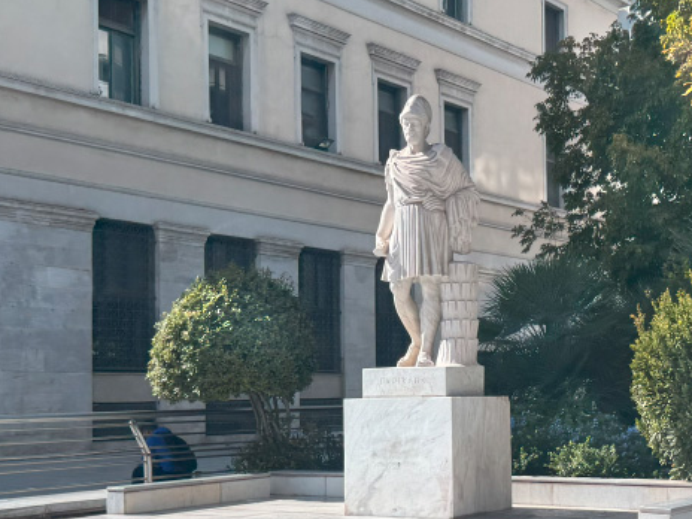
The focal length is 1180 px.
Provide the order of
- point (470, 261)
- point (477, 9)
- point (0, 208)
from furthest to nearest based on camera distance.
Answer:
point (477, 9) → point (0, 208) → point (470, 261)

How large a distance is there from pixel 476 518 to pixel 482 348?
19.6ft

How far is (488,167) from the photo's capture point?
35.1m

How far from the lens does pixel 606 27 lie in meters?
40.9

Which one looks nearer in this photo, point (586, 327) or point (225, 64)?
point (586, 327)

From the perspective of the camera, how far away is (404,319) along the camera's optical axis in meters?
11.9

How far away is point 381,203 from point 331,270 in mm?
2501

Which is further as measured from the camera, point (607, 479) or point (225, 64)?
point (225, 64)

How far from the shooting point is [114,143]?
24252mm

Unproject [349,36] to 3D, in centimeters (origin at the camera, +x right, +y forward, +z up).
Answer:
(11, 3044, 568)

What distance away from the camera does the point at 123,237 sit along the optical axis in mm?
24693

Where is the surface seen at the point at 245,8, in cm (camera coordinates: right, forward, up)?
(-230, 2759, 577)

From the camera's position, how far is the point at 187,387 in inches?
596

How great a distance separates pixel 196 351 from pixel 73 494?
7.43 feet

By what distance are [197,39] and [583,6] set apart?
17.9 m

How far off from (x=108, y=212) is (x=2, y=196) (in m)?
2.56

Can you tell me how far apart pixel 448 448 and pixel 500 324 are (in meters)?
5.92

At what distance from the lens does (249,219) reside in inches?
1069

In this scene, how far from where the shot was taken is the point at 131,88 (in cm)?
2524

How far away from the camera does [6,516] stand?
39.7ft

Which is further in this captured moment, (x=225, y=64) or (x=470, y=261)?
(x=225, y=64)

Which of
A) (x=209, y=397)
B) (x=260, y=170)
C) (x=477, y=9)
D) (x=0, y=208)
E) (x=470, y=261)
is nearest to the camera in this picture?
(x=470, y=261)

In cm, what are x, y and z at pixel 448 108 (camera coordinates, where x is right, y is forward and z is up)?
(295, 3420, 437)
